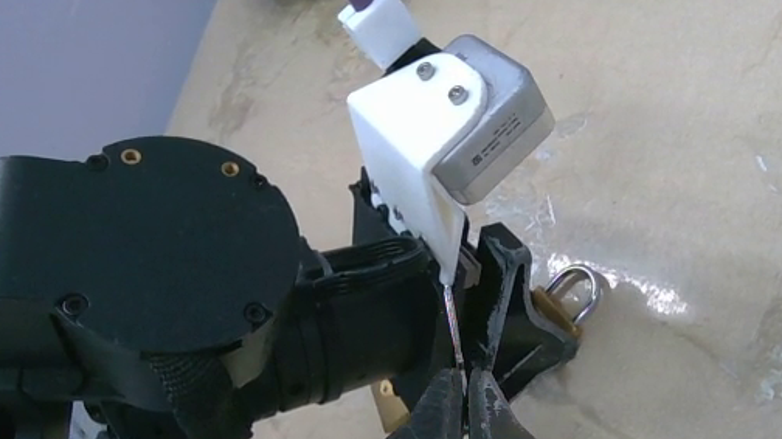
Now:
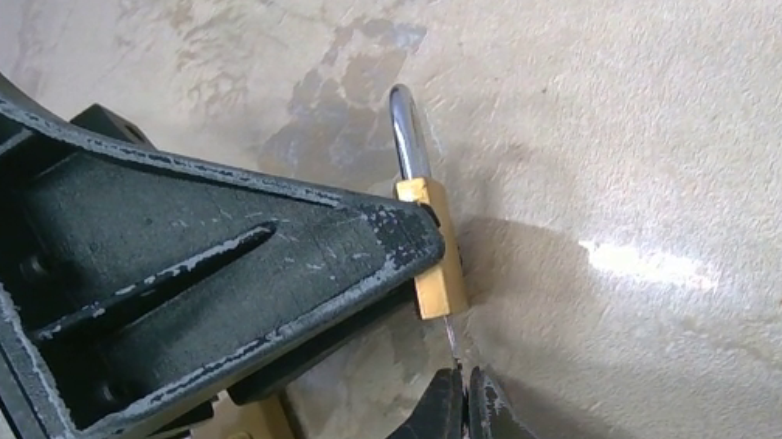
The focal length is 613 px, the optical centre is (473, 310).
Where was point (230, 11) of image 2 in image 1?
hidden
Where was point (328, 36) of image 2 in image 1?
hidden
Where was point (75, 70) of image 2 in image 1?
[286, 106]
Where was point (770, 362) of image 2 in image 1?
[696, 344]
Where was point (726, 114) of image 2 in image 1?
[696, 233]
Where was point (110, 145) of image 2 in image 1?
moved
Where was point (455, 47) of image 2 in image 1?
[569, 167]
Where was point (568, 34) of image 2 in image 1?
[630, 177]
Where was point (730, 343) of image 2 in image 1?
[680, 334]
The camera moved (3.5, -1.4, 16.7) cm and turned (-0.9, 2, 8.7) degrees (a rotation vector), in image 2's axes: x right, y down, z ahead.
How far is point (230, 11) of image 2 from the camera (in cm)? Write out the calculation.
Match in image 1: hidden, so can't triangulate
Estimated depth ≈ 27.4 cm
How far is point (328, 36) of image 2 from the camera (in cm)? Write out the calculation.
Match in image 1: hidden, so can't triangulate
Estimated depth ≈ 22.6 cm
